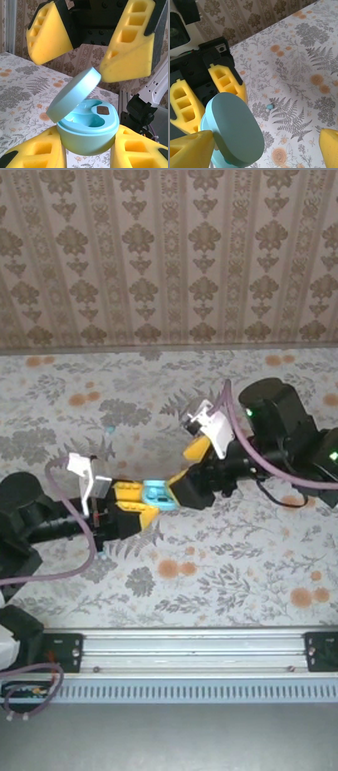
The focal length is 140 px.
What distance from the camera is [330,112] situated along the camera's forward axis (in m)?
0.36

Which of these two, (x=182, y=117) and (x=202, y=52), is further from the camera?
(x=202, y=52)

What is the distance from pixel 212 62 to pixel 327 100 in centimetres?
34.5

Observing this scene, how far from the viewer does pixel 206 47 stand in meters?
0.18

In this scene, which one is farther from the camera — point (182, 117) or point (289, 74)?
point (289, 74)

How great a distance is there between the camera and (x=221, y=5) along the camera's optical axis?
0.58 metres

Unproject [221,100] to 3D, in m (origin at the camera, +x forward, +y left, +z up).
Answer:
(0.108, 0.025, -0.013)

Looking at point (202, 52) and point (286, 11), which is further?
point (286, 11)

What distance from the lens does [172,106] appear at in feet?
0.43

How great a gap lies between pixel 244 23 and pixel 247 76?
299 mm

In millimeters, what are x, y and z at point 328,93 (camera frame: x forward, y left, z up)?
(382, -219, -29)

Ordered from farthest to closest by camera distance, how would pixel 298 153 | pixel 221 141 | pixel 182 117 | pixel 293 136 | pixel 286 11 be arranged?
pixel 286 11 > pixel 293 136 > pixel 298 153 > pixel 182 117 > pixel 221 141

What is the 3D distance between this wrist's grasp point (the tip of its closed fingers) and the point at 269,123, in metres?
0.32

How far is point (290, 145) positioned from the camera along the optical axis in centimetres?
35.4

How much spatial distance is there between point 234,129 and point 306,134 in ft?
1.01

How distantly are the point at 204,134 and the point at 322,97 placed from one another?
1.240ft

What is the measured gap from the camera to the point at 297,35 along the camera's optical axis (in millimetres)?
542

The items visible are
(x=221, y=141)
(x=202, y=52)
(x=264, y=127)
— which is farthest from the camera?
(x=264, y=127)

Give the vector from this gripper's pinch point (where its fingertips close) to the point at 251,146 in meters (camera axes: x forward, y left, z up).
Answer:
(0.013, 0.011, -0.013)

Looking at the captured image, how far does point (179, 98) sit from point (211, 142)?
0.207 ft

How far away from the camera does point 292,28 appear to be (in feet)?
1.87

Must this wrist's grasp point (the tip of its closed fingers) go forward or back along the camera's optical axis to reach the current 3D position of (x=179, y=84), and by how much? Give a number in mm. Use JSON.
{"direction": "forward", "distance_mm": 46}

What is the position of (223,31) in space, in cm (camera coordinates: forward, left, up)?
(66.3, 14.5, 25.1)

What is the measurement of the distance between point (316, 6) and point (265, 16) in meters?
0.24

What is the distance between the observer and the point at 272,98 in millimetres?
442

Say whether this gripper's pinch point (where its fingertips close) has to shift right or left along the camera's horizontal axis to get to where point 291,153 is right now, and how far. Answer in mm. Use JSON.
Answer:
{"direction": "right", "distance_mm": 88}

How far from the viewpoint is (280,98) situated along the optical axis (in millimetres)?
431
